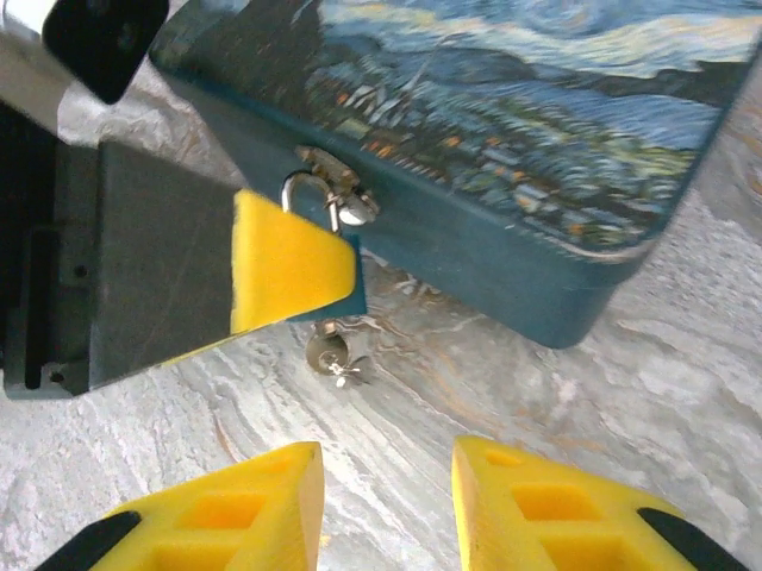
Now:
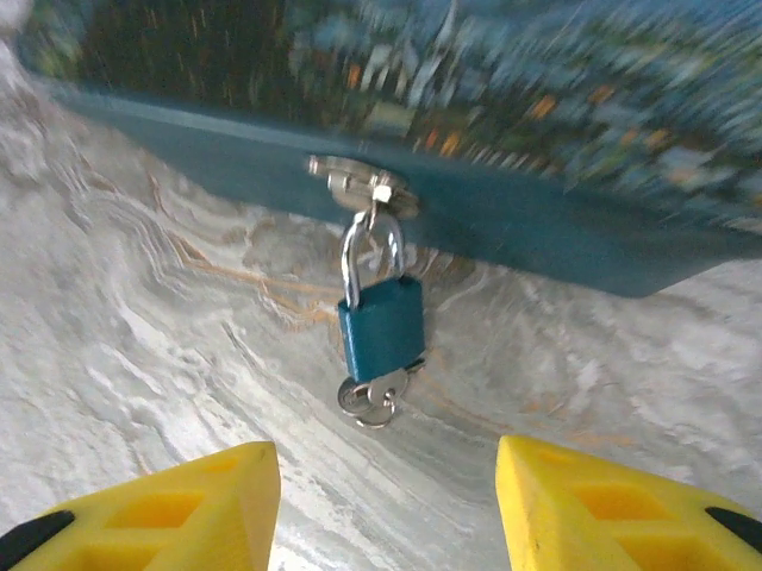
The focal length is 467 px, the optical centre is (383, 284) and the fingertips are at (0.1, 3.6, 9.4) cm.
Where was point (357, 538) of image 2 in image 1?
[374, 501]
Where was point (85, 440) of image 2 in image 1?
[180, 405]
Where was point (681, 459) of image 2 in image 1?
[638, 466]
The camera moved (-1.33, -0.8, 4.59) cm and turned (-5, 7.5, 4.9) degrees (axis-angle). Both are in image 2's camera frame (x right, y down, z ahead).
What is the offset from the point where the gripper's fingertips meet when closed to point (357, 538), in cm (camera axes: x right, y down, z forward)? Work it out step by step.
Same point in image 1: (374, 501)
Lens distortion: small
With the camera's turn undone = (374, 501) rotated by (5, -7.5, -4.9) degrees = (330, 457)
Parallax in y = 457 - 538 = -81 px
Pixels from centre = 457 - 284 = 173 px
Depth = (focal length × move down - pixels from centre × move ahead) / parallax = (467 × (-0.8) - 173 × 4.59) / (-81) = (-373.6 - 794.07) / (-81) = -1167.67 / (-81) = 14.4 cm
Right of the camera = (x - centre x) × depth / focal length = (357 - 383) × 14.4 / 467 = -0.8 cm
Down from the camera = (y - centre y) × depth / focal length = (538 - 284) × 14.4 / 467 = 7.8 cm
From the fingertips = (right, down, depth) - fingertips = (-0.8, 7.8, 14.4) - (0.1, 3.6, 9.4) = (-0.9, 4.2, 5.0) cm
Would closing now pinch that exact spot? no
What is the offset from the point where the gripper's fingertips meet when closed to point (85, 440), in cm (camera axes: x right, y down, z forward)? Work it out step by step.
Same point in image 1: (180, 405)
Lens distortion: small
With the camera's turn undone = (180, 405) rotated by (5, -7.5, -4.9) degrees = (118, 389)
Parallax in y = 389 - 440 = -51 px
Pixels from centre = 389 - 284 = 105 px
Depth = (focal length × move down - pixels from centre × move ahead) / parallax = (467 × (-0.8) - 105 × 4.59) / (-51) = (-373.6 - 481.95) / (-51) = -855.55 / (-51) = 16.8 cm
Right of the camera ≈ -10.9 cm
Down from the camera ≈ 5.7 cm
From the fingertips = (right, down, depth) - fingertips = (-10.9, 5.7, 16.8) - (0.1, 3.6, 9.4) = (-11.0, 2.1, 7.4) cm
Would closing now pinch that exact spot? no
